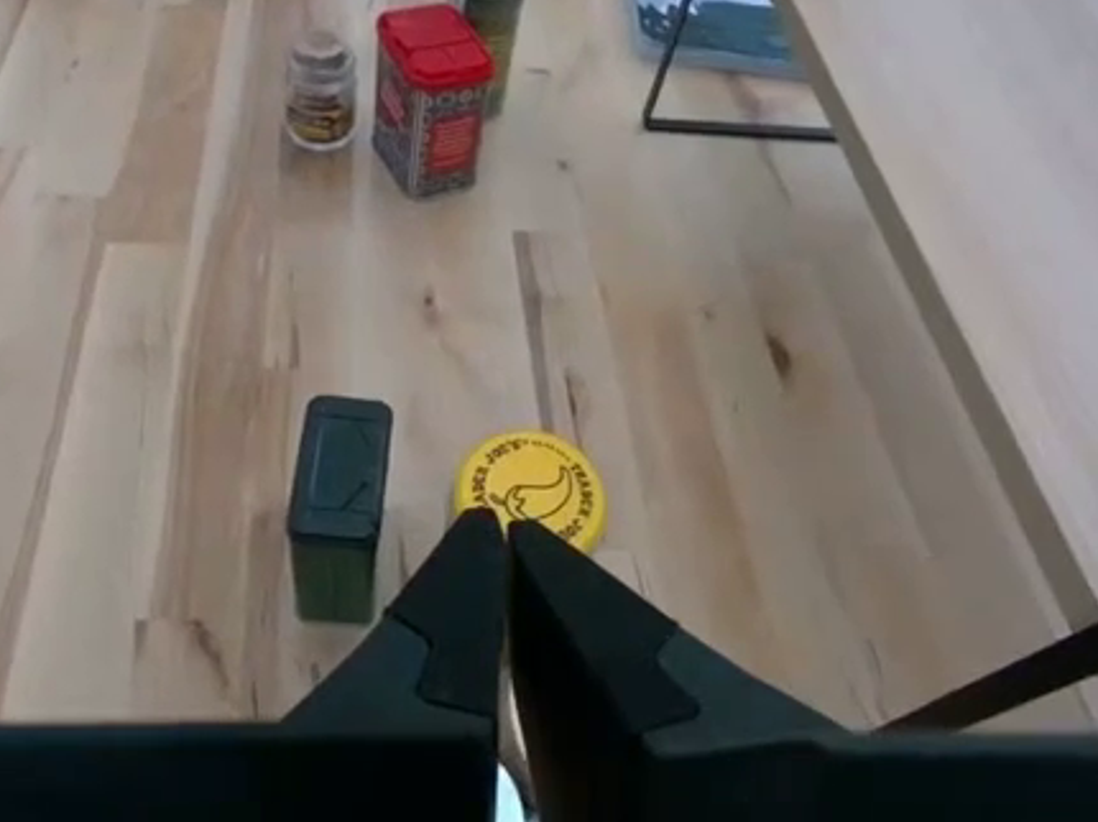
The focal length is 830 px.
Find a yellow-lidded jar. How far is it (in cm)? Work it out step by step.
Pixel: (532, 486)
Endpoints: (462, 462), (607, 504)
Size in the image = sqrt((607 - 462)^2 + (504 - 462)^2) = 151 px
Physical size ≈ 4.7 cm
Depth = focal length * physical size / size in the image = 830 * 4.7 / 151 = 25.8 cm
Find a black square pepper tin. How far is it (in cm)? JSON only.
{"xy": [340, 506], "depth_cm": 27.8}
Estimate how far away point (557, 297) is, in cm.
44.9
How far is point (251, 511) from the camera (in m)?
0.363
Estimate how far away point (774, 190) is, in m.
0.515
